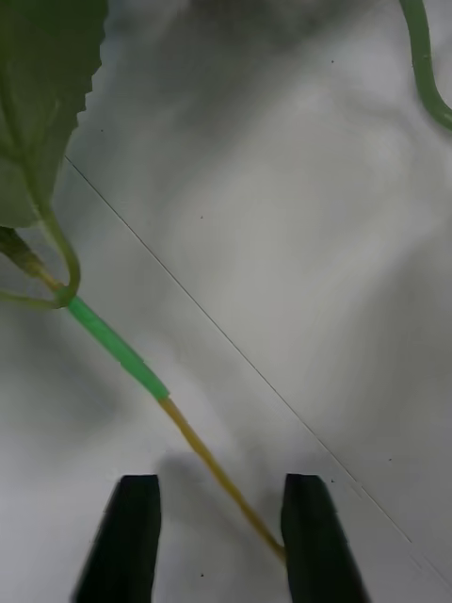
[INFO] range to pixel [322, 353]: 11.4 cm
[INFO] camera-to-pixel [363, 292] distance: 11.4 cm
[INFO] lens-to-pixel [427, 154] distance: 11.3 cm
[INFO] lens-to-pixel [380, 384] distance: 11.6 cm
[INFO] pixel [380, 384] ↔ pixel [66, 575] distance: 11.5 cm
